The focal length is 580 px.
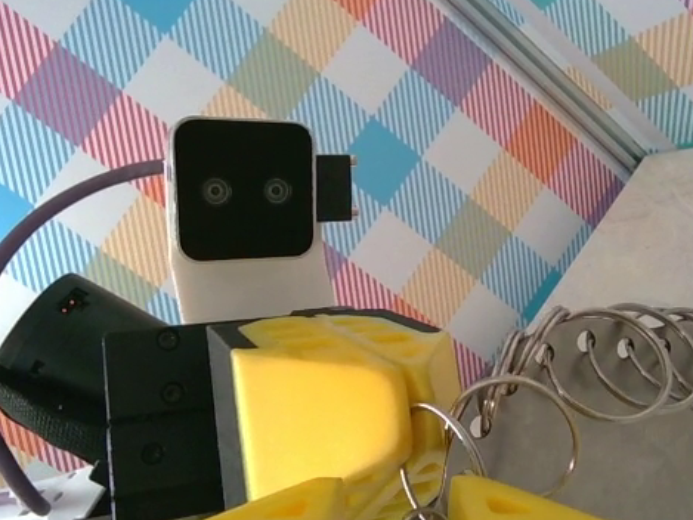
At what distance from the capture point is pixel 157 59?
2.440 feet

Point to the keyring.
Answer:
(571, 421)

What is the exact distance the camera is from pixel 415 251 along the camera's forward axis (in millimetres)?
814

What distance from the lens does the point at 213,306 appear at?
0.580 feet

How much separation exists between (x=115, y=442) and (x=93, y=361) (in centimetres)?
7.9

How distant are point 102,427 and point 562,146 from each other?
0.786 m

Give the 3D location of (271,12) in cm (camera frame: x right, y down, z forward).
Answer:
(-9.5, -31.7, 76.6)

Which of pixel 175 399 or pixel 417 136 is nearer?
pixel 175 399

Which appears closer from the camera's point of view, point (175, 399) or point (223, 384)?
point (223, 384)

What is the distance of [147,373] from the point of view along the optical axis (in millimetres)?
158

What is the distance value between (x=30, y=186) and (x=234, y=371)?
714mm

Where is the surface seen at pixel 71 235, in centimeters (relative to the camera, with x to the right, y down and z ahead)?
(-33.7, -2.9, 73.7)

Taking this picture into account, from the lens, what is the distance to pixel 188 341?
0.537ft

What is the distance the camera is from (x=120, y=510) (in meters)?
0.154

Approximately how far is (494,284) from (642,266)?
9.01 inches

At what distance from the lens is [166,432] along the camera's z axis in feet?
0.518

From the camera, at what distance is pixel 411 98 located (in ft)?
2.635

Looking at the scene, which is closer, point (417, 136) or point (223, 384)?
point (223, 384)
